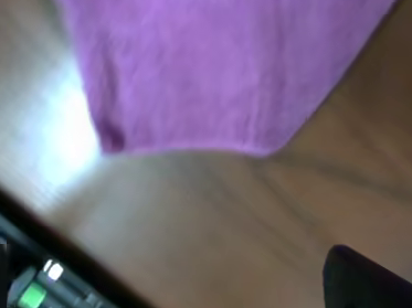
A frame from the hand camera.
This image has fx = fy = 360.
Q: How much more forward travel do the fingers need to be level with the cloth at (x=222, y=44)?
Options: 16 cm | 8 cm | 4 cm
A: 16 cm
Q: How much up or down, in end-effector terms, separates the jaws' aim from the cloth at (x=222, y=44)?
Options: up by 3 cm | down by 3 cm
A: up by 3 cm
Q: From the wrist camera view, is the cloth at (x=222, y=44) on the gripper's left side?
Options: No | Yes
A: No
